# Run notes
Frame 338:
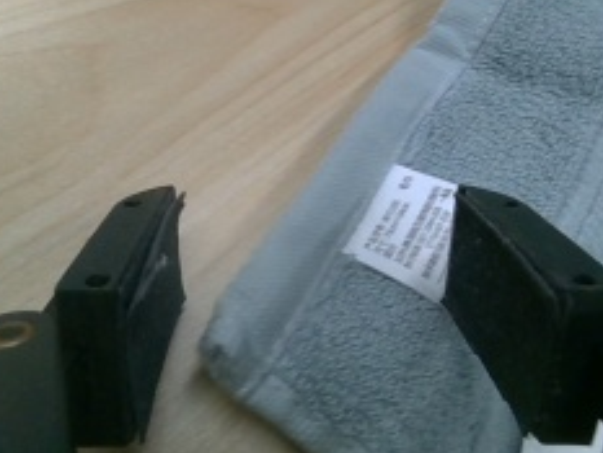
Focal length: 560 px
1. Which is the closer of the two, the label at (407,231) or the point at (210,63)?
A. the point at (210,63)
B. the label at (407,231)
B
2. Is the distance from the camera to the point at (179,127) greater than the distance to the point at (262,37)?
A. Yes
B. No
B
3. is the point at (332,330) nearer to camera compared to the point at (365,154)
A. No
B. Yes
B
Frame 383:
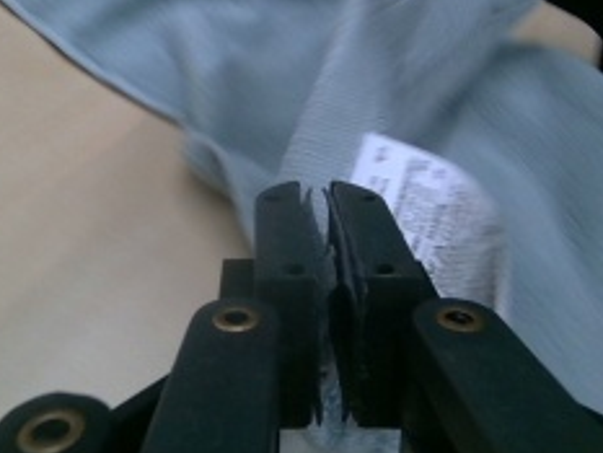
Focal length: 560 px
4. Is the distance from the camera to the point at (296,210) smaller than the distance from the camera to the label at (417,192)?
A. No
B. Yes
B
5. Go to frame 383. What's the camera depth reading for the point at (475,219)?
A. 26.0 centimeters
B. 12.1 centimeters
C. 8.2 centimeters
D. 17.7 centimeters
D
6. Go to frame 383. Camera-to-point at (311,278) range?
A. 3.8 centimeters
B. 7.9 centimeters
B
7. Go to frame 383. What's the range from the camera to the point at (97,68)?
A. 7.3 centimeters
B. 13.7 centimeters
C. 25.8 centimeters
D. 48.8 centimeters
C
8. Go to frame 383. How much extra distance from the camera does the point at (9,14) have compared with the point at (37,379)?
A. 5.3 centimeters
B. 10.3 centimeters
B
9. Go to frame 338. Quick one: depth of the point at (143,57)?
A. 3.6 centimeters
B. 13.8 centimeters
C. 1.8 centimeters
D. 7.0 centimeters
B
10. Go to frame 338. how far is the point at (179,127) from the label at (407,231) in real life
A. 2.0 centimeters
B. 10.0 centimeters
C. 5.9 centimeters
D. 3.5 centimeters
C
